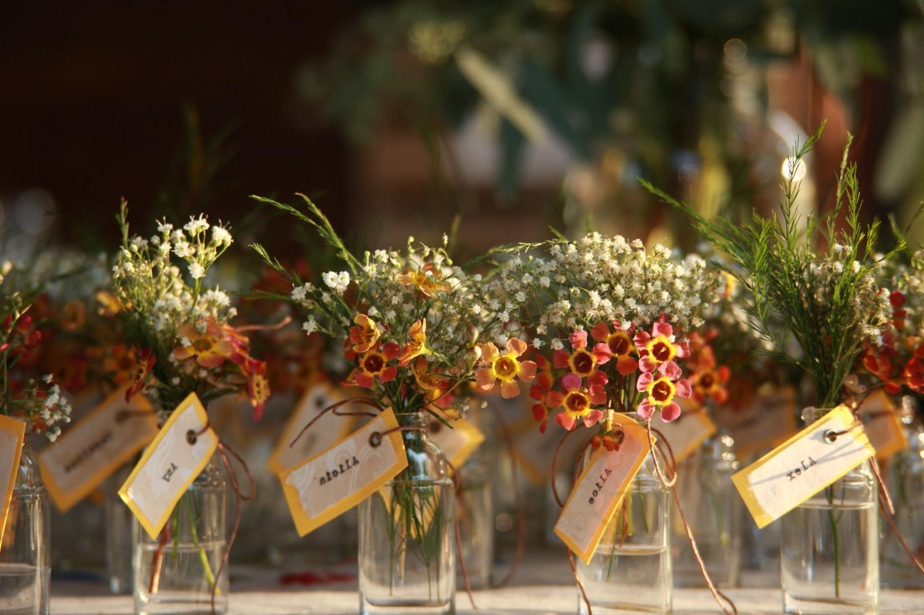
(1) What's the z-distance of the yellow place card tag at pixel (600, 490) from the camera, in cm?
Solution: 55.9 cm
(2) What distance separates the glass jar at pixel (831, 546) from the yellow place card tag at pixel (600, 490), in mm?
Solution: 90 mm
